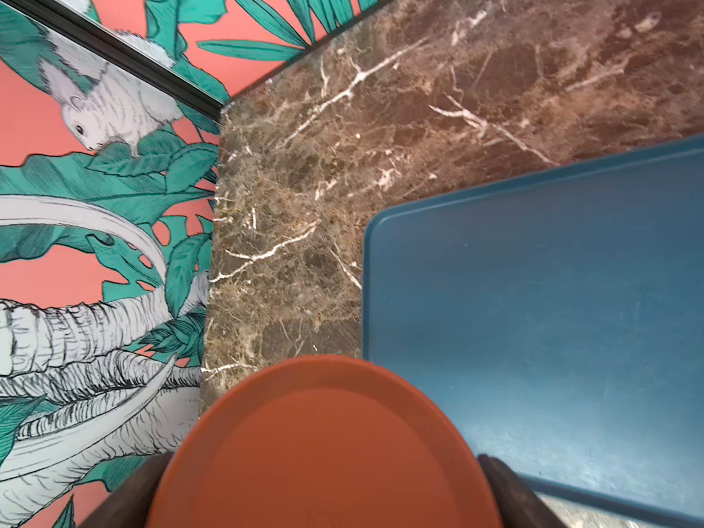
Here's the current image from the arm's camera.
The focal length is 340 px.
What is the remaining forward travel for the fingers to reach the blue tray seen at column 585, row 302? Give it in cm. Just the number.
19.0
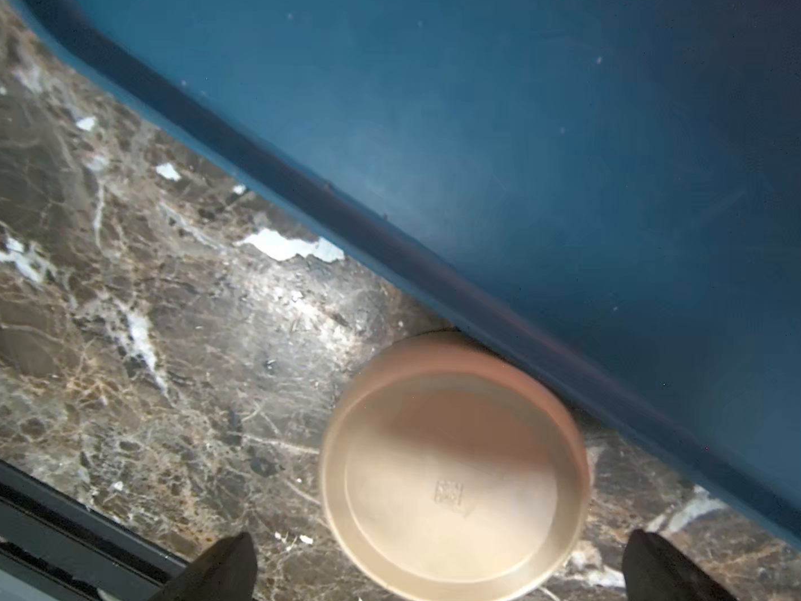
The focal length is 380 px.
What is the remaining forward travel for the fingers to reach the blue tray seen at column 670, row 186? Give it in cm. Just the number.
3.9
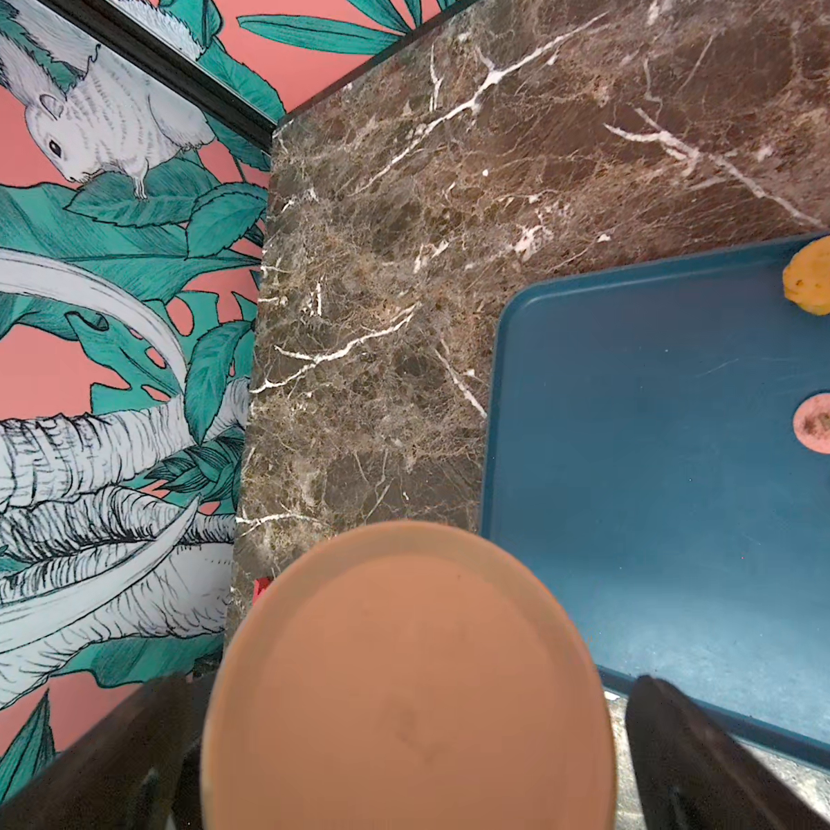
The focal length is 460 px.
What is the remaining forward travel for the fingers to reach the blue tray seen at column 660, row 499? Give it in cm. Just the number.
19.3
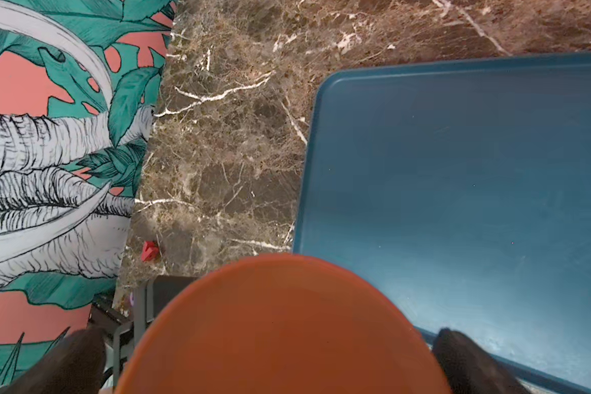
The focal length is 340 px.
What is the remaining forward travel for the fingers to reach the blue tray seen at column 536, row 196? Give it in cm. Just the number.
19.7
